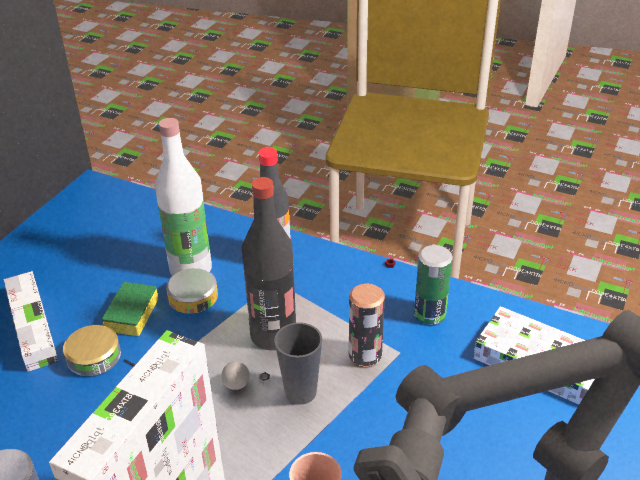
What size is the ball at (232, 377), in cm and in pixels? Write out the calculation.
Real size ≈ 4.1 cm
Opposite edges: (225, 385), (245, 365)
Apparent size = √((245 - 225)² + (385 - 365)²) = 28 px
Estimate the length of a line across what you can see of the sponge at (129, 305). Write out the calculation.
Real size ≈ 6.6 cm
Opposite edges: (114, 298), (148, 316)
Apparent size = √((148 - 114)² + (316 - 298)²) = 38 px
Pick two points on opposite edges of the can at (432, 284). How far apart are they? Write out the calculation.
Real size ≈ 5.0 cm
Opposite edges: (416, 283), (448, 286)
Apparent size = √((448 - 416)² + (286 - 283)²) = 32 px
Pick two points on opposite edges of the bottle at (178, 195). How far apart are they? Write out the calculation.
Real size ≈ 7.2 cm
Opposite edges: (157, 198), (201, 193)
Apparent size = √((201 - 157)² + (198 - 193)²) = 44 px
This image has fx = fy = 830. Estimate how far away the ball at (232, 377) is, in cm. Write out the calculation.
Depth = focal length · real size / apparent size = 830 · 4.1 / 28 = 121.5 cm
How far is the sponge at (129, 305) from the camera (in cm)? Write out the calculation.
Depth = focal length · real size / apparent size = 830 · 6.6 / 38 = 144.2 cm
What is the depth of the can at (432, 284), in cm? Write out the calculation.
Depth = focal length · real size / apparent size = 830 · 5.0 / 32 = 129.7 cm
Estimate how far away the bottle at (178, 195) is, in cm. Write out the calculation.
Depth = focal length · real size / apparent size = 830 · 7.2 / 44 = 135.8 cm
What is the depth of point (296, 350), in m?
1.241
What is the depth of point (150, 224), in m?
1.591
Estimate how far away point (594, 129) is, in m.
3.349
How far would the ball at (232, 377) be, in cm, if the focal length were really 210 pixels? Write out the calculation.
Depth = focal length · real size / apparent size = 210 · 4.1 / 28 = 30.7 cm
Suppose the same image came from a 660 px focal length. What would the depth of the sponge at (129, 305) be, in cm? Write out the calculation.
Depth = focal length · real size / apparent size = 660 · 6.6 / 38 = 114.6 cm
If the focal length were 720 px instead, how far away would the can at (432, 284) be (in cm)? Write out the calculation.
Depth = focal length · real size / apparent size = 720 · 5.0 / 32 = 112.5 cm
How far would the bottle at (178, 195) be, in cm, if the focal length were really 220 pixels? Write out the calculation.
Depth = focal length · real size / apparent size = 220 · 7.2 / 44 = 36.0 cm
